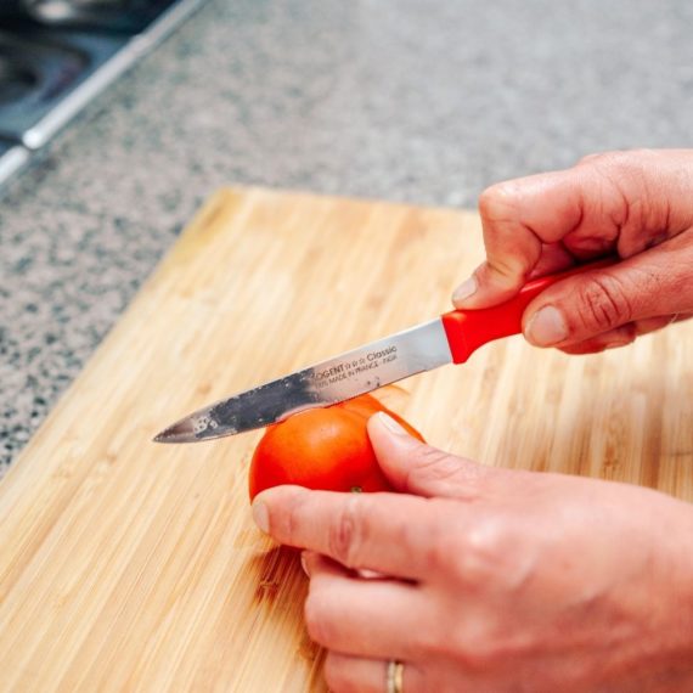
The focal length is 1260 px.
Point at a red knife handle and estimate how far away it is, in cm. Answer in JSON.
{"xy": [500, 315], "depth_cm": 44.7}
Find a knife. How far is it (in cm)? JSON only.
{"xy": [362, 368], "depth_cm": 43.9}
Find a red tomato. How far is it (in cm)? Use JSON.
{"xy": [322, 450], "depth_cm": 41.0}
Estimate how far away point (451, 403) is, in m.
0.483
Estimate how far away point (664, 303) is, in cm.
44.6
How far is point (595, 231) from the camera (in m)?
0.447
